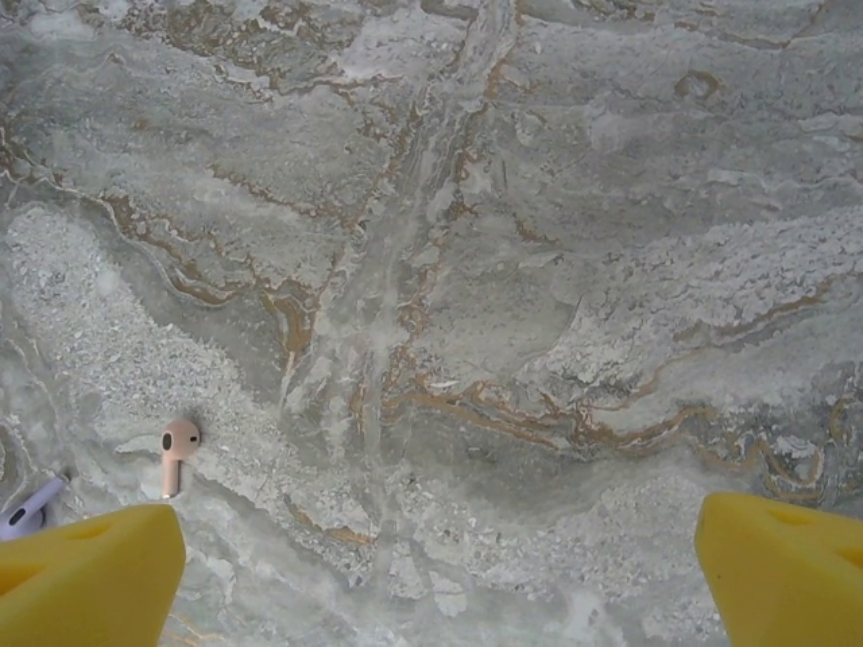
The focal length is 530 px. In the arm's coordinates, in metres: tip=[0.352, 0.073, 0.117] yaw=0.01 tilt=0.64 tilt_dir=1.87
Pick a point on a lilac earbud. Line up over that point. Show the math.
Lilac earbud: pixel (22, 519)
Spot straight below the gripper: (495, 466)
Gap right in the image ≈ -0.195 m
Gap up in the image ≈ -0.022 m
Image right, in the arm's axes = (cos(yaw), sin(yaw)) = (cos(0.01), sin(0.01)) = (1.000, 0.010)
Image up, in the arm's axes = (-sin(yaw), cos(yaw)) = (-0.010, 1.000)
Move = gap right × image right + gap up × image up = -0.195 × (1.000, 0.010) + (-0.022) × (-0.010, 1.000) = (-0.195, -0.024) m
Goal = tip + move = (0.352, 0.073) + (-0.195, -0.024) = (0.157, 0.049) m
Length of the move = √((-0.195)² + (-0.024)²) = 0.196 m
Lined up already (within 0.02 m)? 0.196 ≥ 0.02, so no
